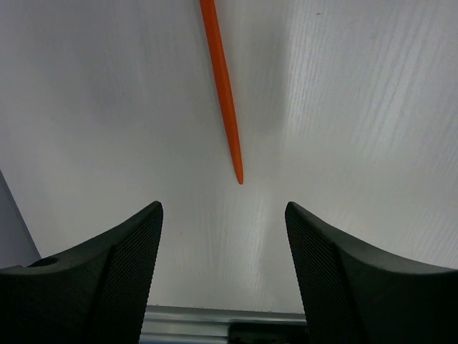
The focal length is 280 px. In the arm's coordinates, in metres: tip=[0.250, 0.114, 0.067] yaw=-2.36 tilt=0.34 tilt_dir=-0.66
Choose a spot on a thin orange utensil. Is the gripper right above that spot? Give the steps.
Thin orange utensil: at (225, 100)
Where the gripper would land: (227, 157)
Error right in the picture ≈ -0.001 m
Error up in the picture ≈ 0.042 m
Picture right, in the arm's axes = (cos(yaw), sin(yaw)) = (cos(-2.36), sin(-2.36)) = (-0.710, -0.704)
Picture up, in the arm's axes = (-sin(yaw), cos(yaw)) = (0.704, -0.710)
Move = error right × picture right + error up × picture up = -0.001 × (-0.710, -0.704) + 0.042 × (0.704, -0.710) = (0.030, -0.029) m
Goal = tip + move = (0.250, 0.114) + (0.030, -0.029) = (0.280, 0.085) m
Length of the move = √(0.030² + (-0.029)²) = 0.042 m
Lined up (within 0.02 m)? 0.042 ≥ 0.02, so no
